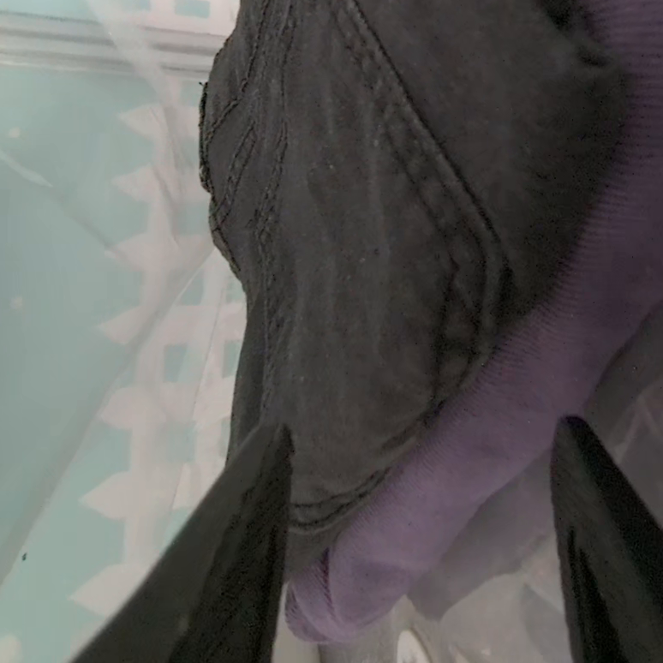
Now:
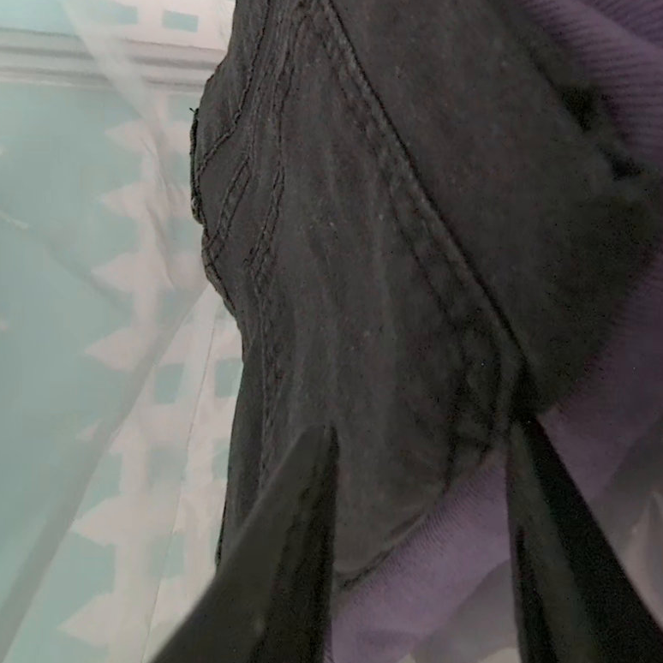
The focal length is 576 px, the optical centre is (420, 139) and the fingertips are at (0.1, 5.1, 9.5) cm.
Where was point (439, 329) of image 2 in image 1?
[429, 238]
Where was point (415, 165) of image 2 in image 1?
[408, 89]
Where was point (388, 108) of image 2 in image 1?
[383, 39]
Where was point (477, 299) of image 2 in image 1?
[465, 206]
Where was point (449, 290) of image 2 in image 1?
[439, 202]
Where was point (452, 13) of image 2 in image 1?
out of view
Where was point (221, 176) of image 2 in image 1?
[228, 143]
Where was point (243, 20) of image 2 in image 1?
out of view
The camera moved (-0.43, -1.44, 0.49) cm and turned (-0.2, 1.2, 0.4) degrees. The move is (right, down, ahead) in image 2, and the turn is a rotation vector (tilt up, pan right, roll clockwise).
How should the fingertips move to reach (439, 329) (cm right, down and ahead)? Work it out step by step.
In image 1: (429, 238)
Lens distortion: small
With the camera's turn undone = (429, 238) rotated by (0.2, -1.2, -0.4) degrees = (418, 236)
Parallax in y = 236 − 329 = -93 px
Pixels from centre = 236 − 139 = 97 px
Depth = (focal length × move down − pixels from centre × move ahead) / parallax = (576 × (-1.44) − 97 × 0.49) / (-93) = (-829.44 − 47.53) / (-93) = -876.97 / (-93) = 9.4 cm
Right of the camera ≈ 0.3 cm
Down from the camera ≈ 2.9 cm
From the fingertips = (right, down, depth) − fingertips = (0.3, 2.9, 9.4) − (0.1, 5.1, 9.5) = (0.2, -2.2, -0.1) cm
Between the fingers? no
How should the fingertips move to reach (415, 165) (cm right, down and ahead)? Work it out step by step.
In image 1: (408, 89)
Lens distortion: small
With the camera's turn undone = (408, 89) rotated by (0.2, -1.2, -0.4) degrees = (396, 87)
Parallax in y = 87 − 165 = -78 px
Pixels from centre = 87 − 139 = -52 px
Depth = (focal length × move down − pixels from centre × move ahead) / parallax = (576 × (-1.44) − (-52) × 0.49) / (-78) = (-829.44 − (-25.48)) / (-78) = -803.96 / (-78) = 10.3 cm
Right of the camera = (x − centre x) × depth / focal length = (415 − 420) × 10.3 / 576 = -0.1 cm
Down from the camera = (y − centre y) × depth / focal length = (165 − 139) × 10.3 / 576 = 0.5 cm
From the fingertips = (right, down, depth) − fingertips = (-0.1, 0.5, 10.3) − (0.1, 5.1, 9.5) = (-0.2, -4.6, 0.8) cm
Between the fingers? no
